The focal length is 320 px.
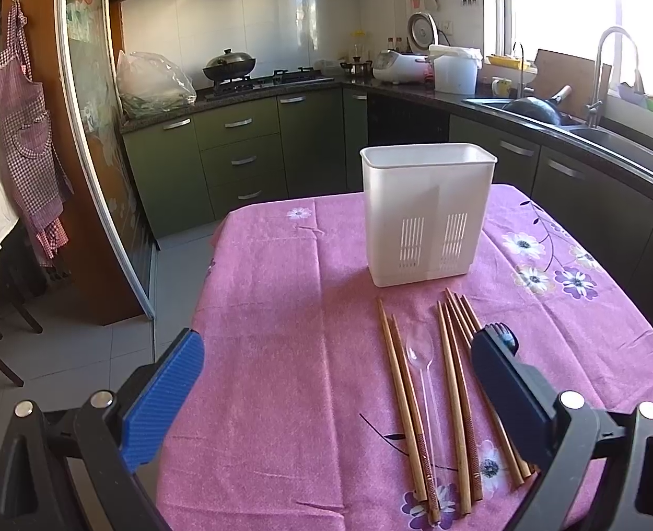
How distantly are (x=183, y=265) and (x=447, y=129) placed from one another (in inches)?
58.18

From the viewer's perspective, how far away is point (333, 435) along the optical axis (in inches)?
9.76

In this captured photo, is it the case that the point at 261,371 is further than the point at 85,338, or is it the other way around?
the point at 85,338

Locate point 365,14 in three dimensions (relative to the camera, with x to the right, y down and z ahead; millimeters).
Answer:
(278, -1831, 1815)

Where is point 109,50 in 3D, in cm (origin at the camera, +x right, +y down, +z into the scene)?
(-121.6, -114.6, 116.5)

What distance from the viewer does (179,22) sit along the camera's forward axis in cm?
146.6

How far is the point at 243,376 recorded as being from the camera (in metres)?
0.301

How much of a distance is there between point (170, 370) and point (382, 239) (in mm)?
282

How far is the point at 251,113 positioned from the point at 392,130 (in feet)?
2.485

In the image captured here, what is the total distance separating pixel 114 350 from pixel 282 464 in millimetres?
1347

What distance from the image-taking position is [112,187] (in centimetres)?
116.4

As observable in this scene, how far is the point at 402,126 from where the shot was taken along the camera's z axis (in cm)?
130.9

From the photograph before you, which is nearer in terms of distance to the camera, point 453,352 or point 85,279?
point 453,352

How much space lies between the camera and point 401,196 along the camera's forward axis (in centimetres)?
30.9

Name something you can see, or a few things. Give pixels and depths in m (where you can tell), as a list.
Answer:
- white slotted utensil holder [427, 212]: 0.324 m
- purple flowered tablecloth [288, 371]: 0.304 m
- glass sliding door [94, 151]
- clear plastic spoon [421, 360]
- apron [29, 130]

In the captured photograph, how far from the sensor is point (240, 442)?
24.4 cm

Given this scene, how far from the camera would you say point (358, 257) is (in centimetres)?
44.0

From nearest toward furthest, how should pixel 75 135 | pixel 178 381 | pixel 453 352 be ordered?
pixel 178 381 → pixel 453 352 → pixel 75 135
